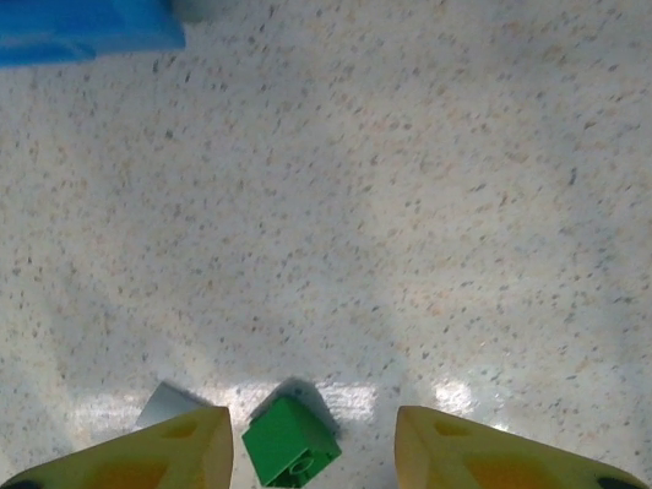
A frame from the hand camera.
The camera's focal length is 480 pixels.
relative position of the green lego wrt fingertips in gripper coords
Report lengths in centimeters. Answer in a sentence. To land the fingertips on the green lego, translate the gripper 0.9 cm left, 10.9 cm down and 9.5 cm forward.
